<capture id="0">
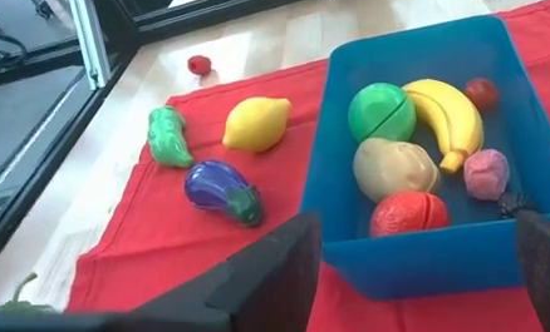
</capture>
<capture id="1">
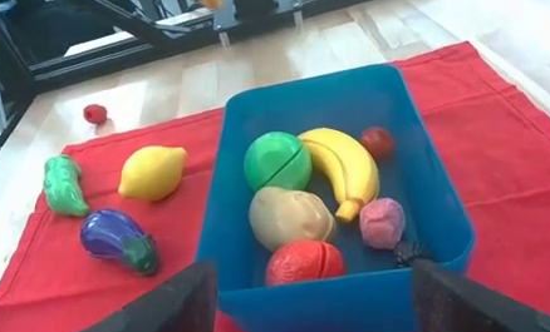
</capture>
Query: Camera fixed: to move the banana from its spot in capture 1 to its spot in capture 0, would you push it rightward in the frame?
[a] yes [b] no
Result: [a]
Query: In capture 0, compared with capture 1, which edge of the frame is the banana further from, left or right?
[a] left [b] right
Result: [a]
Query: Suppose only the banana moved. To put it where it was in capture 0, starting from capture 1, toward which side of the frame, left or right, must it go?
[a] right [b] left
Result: [a]
